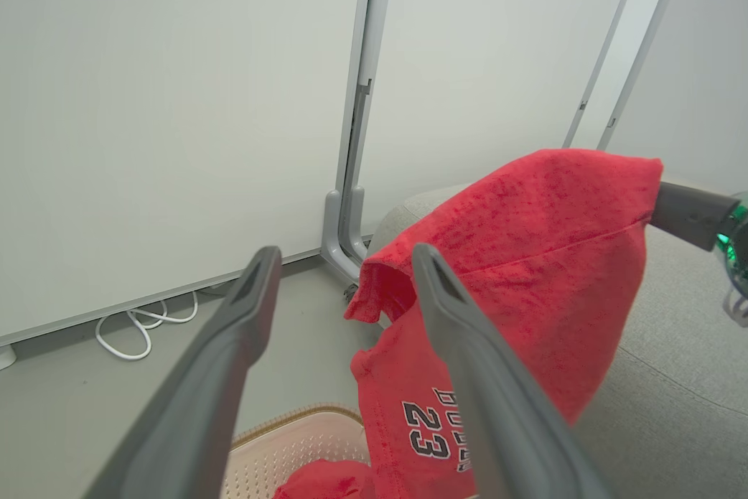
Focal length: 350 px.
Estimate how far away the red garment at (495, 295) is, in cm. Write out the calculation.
True size ≈ 13.4 cm
Edges: (433, 210), (579, 411)
Size in pixels = √((579 - 433)² + (411 - 210)²) = 248 px
Distance from the camera = focal length × true size / size in pixels = 350 × 13.4 / 248 = 18.9 cm
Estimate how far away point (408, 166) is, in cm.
99.2
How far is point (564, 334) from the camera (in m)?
0.17
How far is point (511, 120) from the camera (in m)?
1.16
